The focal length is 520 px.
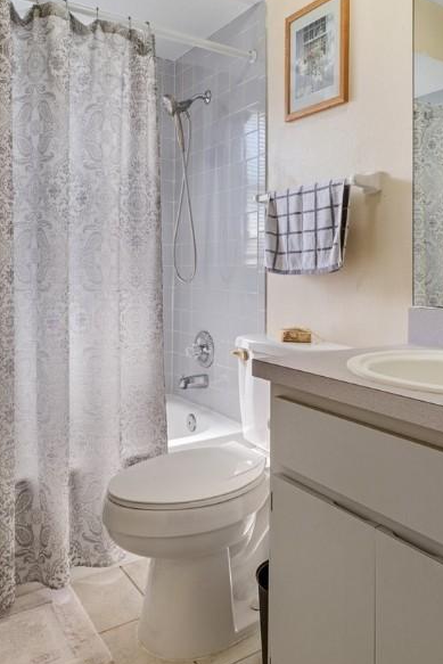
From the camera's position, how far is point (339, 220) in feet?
5.73

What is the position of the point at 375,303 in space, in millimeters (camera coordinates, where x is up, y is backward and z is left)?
(98, -1760, -524)

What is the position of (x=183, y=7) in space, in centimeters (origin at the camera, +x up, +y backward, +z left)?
(151, -235, 18)

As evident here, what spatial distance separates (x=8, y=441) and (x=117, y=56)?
139 cm

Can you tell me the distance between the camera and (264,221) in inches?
85.2

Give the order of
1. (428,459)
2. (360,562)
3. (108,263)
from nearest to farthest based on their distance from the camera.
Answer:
(428,459) → (360,562) → (108,263)

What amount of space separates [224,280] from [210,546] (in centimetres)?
144

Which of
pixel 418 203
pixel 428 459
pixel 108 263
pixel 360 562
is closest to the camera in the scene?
pixel 428 459

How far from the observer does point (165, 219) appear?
309cm

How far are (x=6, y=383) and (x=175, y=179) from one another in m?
1.75

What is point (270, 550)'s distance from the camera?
3.95 feet

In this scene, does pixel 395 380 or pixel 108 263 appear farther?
pixel 108 263

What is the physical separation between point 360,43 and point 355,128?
0.94ft

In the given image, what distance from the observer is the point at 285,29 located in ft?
6.82

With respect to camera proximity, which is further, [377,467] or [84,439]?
[84,439]

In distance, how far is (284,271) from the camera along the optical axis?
201 centimetres

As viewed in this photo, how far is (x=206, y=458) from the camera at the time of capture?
1672mm

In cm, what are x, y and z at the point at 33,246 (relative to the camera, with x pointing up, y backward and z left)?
(29, -178, 63)

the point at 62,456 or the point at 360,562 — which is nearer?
the point at 360,562

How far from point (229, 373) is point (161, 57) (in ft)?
6.11

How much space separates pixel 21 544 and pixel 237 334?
4.06ft

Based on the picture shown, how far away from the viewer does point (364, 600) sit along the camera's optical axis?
95cm

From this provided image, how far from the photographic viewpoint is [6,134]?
1649 millimetres
